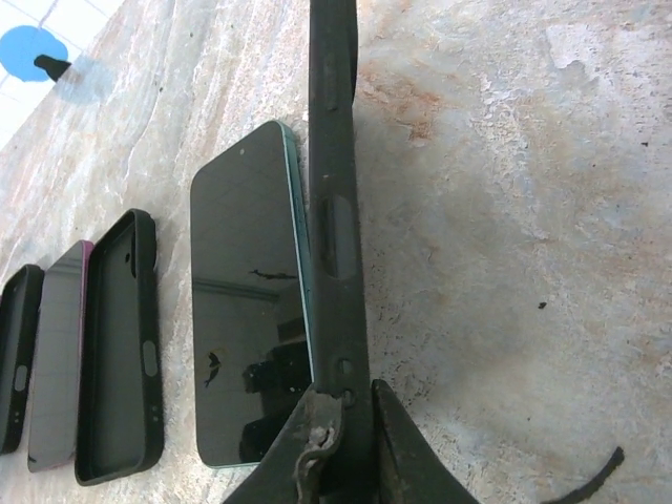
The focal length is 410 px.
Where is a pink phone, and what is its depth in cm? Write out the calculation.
Location: (58, 357)
Opposite edges: (47, 470), (66, 252)
Apparent span = √((66 - 47)² + (470 - 252)²) = 219 px
Real span ≈ 14.7 cm
Depth = focal length · real span / apparent span = 410 · 14.7 / 219 = 27.5 cm
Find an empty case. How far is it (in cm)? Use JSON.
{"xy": [116, 357], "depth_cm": 24.2}
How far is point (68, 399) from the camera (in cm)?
25.4
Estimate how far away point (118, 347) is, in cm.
24.4
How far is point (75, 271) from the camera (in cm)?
28.8
